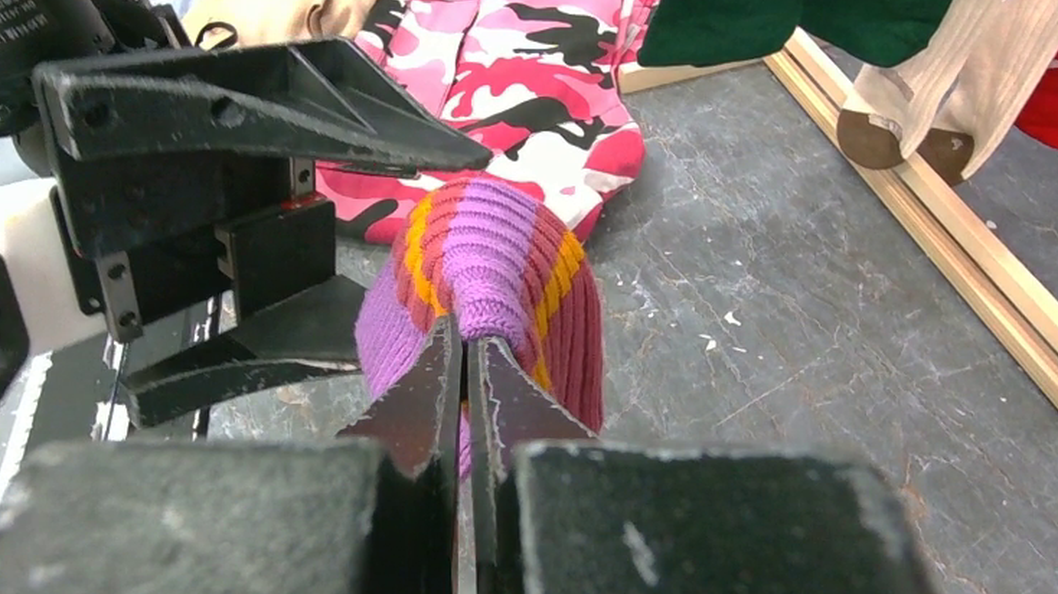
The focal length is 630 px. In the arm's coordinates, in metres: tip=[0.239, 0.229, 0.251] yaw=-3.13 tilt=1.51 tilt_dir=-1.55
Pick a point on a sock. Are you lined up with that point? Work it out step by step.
Sock: at (725, 20)
Where the gripper would land, going straight down: (467, 327)
Error right in the image ≈ 0.127 m
Error up in the image ≈ 0.215 m
Image right, in the arm's axes = (cos(yaw), sin(yaw)) = (cos(-3.13), sin(-3.13)) = (-1.000, -0.012)
Image up, in the arm's axes = (-sin(yaw), cos(yaw)) = (0.012, -1.000)
Move = error right × image right + error up × image up = 0.127 × (-1.000, -0.012) + 0.215 × (0.012, -1.000) = (-0.124, -0.217) m
Goal = tip + move = (0.239, 0.229) + (-0.124, -0.217) = (0.115, 0.012) m
Distance to move = √((-0.124)² + (-0.217)²) = 0.250 m
Lined up (within 0.02 m)? 0.250 ≥ 0.02, so no
